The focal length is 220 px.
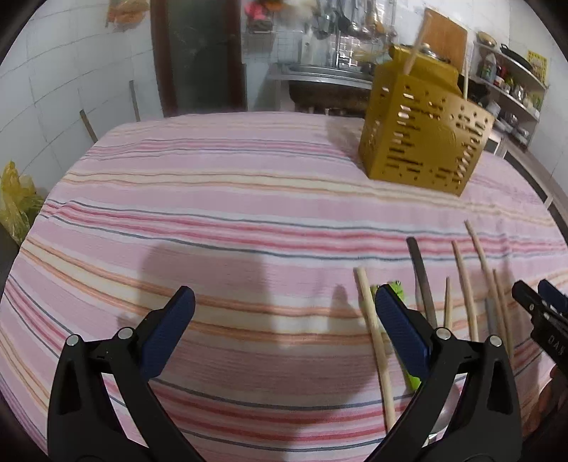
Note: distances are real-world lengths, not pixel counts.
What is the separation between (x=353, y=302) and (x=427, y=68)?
0.958 ft

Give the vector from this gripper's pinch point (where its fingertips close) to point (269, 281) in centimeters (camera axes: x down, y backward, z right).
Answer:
(0.3, -1.7, -0.9)

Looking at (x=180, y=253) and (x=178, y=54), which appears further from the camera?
(x=178, y=54)

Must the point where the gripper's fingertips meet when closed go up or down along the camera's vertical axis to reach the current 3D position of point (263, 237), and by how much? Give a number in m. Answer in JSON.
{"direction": "up", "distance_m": 0.026}

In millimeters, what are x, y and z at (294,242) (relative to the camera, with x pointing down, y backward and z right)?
(12, -171, 8)

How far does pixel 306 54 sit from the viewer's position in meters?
1.031

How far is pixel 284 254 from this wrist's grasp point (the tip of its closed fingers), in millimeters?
35

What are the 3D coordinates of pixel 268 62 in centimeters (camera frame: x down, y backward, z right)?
(-104.8, -112.0, -10.1)

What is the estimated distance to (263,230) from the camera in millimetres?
177

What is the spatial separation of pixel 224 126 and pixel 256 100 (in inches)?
49.03

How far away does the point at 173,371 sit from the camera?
0.100 meters

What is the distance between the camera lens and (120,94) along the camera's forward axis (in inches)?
39.32

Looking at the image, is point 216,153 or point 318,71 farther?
point 318,71

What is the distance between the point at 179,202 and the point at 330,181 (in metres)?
0.155

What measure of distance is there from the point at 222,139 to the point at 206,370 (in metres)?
0.276

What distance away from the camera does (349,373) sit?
0.346 feet

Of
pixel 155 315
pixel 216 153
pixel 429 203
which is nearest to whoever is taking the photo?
pixel 155 315

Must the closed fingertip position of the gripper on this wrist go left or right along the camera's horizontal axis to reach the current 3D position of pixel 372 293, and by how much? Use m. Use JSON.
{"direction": "right", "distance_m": 0.064}

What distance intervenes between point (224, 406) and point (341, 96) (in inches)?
42.61

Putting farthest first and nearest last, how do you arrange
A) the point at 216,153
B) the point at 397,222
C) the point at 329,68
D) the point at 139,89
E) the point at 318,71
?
the point at 139,89, the point at 329,68, the point at 318,71, the point at 216,153, the point at 397,222

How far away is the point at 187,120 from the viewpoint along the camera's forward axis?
33.6cm

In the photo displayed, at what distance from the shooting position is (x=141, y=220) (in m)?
0.177

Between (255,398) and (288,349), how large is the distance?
0.037 meters

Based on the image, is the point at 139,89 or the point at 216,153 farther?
the point at 139,89

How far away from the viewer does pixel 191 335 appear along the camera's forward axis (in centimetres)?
11.8

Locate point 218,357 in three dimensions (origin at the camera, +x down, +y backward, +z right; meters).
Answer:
(0.078, -0.110, -0.039)

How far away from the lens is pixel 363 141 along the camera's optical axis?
262 millimetres
